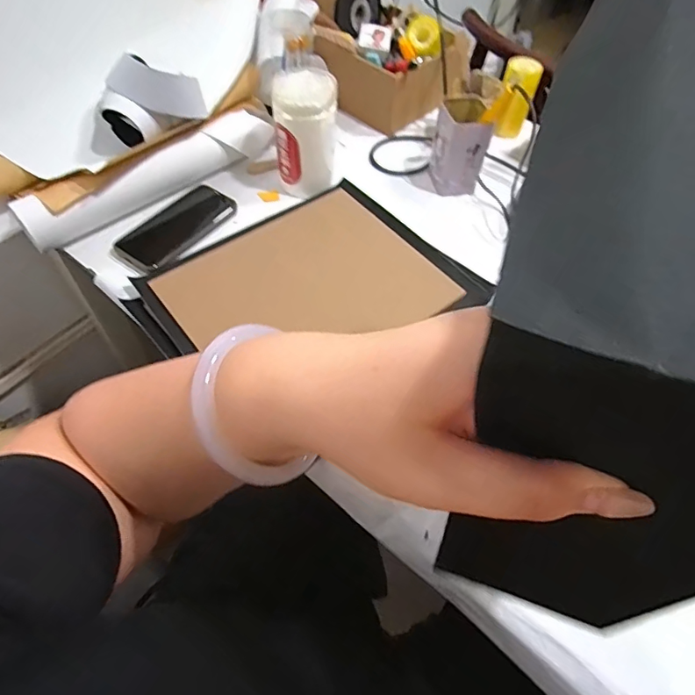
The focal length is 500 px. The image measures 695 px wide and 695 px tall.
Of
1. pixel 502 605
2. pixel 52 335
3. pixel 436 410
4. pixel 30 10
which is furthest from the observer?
pixel 52 335

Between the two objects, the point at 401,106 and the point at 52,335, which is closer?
the point at 401,106

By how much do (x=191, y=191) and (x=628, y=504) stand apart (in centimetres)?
69.5

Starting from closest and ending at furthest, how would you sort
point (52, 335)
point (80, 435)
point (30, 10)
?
point (80, 435)
point (30, 10)
point (52, 335)

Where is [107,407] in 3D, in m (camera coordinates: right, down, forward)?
(-0.155, 0.039, 0.322)

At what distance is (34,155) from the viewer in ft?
2.571

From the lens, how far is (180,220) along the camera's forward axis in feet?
2.538

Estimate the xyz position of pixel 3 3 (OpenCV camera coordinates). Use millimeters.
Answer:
(-382, -382, 556)

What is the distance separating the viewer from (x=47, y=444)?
32.6 centimetres

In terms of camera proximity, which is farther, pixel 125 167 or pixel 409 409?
pixel 125 167

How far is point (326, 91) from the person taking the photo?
62.4cm

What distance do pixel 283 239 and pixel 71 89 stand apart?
0.407 meters

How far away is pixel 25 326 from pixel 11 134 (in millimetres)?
337

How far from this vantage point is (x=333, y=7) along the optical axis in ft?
2.640

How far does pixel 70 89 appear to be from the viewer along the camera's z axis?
0.745 meters

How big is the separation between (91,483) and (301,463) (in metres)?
0.126

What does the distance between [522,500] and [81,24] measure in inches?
32.53

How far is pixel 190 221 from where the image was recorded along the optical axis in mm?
784

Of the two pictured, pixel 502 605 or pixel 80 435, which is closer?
pixel 80 435

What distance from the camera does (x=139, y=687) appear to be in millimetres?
225

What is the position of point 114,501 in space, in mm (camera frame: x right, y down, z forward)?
(-139, 92, 298)

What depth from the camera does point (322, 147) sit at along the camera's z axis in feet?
2.194

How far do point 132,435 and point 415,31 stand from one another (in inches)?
30.52
